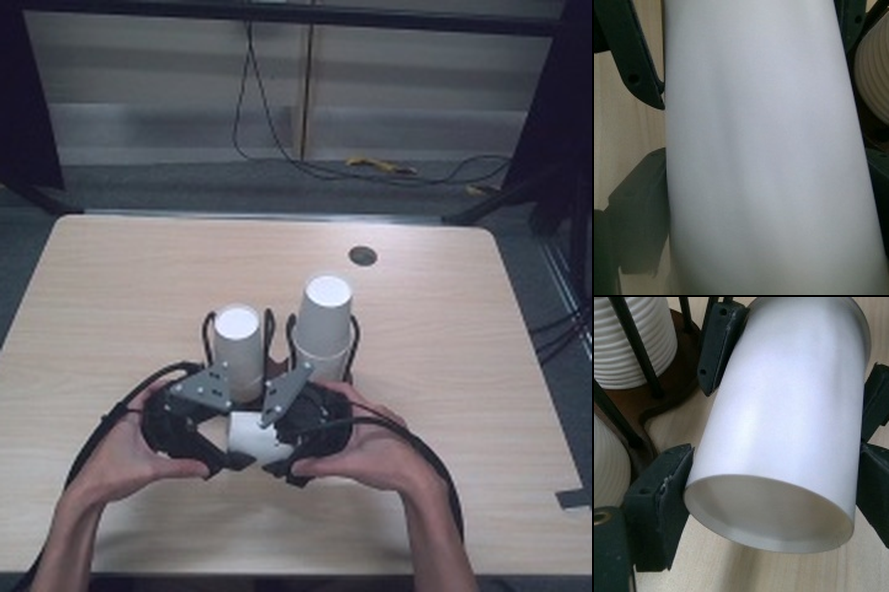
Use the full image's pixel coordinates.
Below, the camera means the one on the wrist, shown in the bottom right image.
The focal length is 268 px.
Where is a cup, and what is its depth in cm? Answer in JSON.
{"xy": [783, 434], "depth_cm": 6.9}
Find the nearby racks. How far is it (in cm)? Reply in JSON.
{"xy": [604, 408], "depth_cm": 12.9}
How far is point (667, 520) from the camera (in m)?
0.069
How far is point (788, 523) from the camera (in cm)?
8.0
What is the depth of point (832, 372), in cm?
8.1
